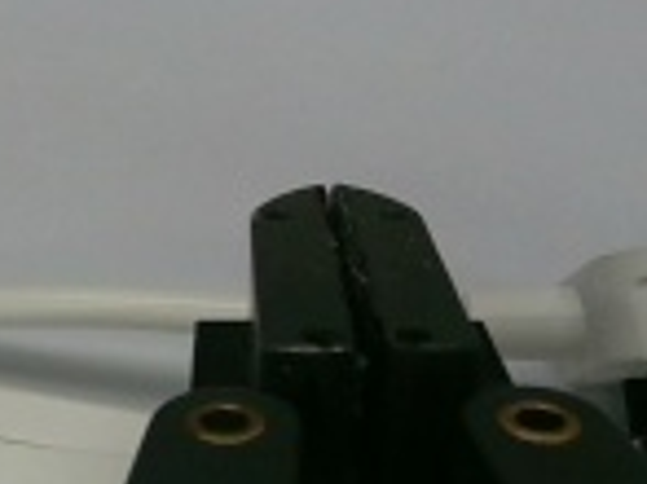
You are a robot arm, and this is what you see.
(1) How far back is the spot at pixel column 231, row 55 relative to the spot at pixel column 33, row 257, as seen by the camera, in cm? Roughly is fine. Answer in JSON.
Solution: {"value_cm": 4}
(2) Which is further off, the spot at pixel column 94, row 451 or the spot at pixel column 411, row 94? Answer in JSON.
Solution: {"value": "spot at pixel column 411, row 94"}
(3) How much distance separates the camera from the spot at pixel column 90, row 178, in cm? Roughly is fine. Answer in JSON.
Solution: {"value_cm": 20}
(4) Range to the spot at pixel column 587, row 15, in cm? Roughly is fine. Answer in JSON.
Solution: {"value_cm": 24}
(5) From where this photo was taken, how far away is the spot at pixel column 578, row 292, in cm? Roughly is fine. Answer in JSON.
Solution: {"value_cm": 15}
